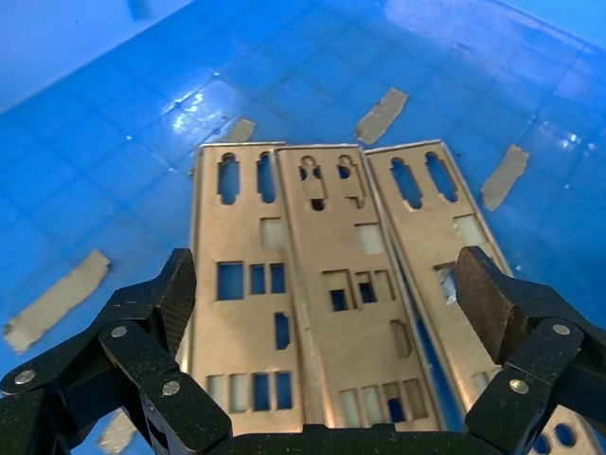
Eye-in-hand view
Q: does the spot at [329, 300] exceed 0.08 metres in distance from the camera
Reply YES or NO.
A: YES
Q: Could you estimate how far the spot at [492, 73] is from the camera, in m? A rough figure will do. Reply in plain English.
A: 0.25 metres or so.
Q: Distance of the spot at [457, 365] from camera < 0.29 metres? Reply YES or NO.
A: YES
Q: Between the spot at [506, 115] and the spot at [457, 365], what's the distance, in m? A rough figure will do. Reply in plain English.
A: Estimated: 0.15 metres.
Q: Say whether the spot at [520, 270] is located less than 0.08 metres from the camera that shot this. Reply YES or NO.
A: NO
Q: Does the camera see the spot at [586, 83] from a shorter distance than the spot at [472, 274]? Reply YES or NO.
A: NO
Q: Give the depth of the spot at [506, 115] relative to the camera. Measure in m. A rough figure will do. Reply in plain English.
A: The depth is 0.24 metres.
